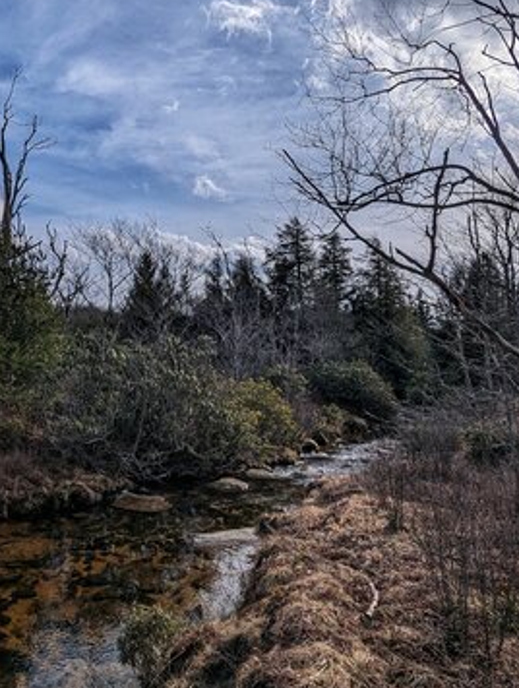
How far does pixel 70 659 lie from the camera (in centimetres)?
590

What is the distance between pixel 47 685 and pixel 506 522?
13.8 ft

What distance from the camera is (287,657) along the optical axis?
440 cm

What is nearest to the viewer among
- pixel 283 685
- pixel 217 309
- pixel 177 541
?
pixel 283 685

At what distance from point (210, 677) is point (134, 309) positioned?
25.8 m

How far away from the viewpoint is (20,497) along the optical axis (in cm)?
1065

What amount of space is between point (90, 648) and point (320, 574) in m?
2.32

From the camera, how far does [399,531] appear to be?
24.9ft

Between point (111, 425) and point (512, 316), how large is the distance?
832cm

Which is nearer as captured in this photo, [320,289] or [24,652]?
[24,652]

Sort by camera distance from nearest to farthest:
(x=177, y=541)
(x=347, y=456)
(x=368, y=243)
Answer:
(x=368, y=243) < (x=177, y=541) < (x=347, y=456)

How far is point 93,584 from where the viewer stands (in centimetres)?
786

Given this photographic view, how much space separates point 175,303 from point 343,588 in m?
23.9

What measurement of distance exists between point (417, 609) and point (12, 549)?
610cm

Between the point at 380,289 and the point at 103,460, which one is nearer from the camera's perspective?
the point at 103,460

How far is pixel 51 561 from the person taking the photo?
8.60m

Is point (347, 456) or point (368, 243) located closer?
point (368, 243)

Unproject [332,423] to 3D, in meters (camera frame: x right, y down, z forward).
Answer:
(2.41, 2.66, 22.08)

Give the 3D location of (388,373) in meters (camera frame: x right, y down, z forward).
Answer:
(6.04, 1.31, 30.79)

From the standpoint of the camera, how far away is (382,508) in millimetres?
8837

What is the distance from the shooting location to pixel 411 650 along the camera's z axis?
179 inches

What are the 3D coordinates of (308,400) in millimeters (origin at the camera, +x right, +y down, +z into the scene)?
(1667, 1925, 22521)

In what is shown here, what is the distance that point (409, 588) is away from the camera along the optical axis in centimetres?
567
